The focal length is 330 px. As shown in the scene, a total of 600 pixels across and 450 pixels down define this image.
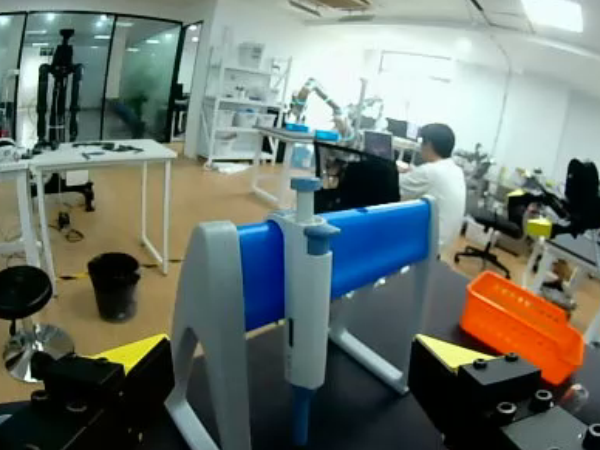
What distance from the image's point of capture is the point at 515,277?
2735mm

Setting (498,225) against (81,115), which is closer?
(498,225)

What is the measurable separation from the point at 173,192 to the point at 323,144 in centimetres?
223.0

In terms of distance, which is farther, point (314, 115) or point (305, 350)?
point (314, 115)

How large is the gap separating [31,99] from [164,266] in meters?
4.44

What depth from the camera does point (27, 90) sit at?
350.7cm

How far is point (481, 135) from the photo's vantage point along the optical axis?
460.6 cm

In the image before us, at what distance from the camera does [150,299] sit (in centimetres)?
164.5

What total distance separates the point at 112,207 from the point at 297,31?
4.02 meters

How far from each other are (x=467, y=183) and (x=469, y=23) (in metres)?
2.38

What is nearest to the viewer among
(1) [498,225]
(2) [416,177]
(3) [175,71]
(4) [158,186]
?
(2) [416,177]

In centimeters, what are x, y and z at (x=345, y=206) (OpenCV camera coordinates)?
(22.6, -9.1, 161.9)

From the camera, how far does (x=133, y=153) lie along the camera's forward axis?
150.0 centimetres

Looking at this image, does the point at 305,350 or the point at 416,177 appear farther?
the point at 416,177

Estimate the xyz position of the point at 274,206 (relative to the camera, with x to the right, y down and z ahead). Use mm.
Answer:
(-262, -191, 3392)

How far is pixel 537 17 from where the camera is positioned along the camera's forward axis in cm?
210.9

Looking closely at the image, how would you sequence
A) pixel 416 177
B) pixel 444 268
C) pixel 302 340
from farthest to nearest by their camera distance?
pixel 416 177 > pixel 444 268 > pixel 302 340

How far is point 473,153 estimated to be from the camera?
12.874 ft

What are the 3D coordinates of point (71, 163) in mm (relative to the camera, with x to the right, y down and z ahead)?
(-1038, -280, 1219)

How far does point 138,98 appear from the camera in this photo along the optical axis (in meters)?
4.87

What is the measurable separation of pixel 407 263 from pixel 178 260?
77.73 inches

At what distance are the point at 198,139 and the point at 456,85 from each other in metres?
4.33

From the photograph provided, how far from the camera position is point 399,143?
5.16 metres
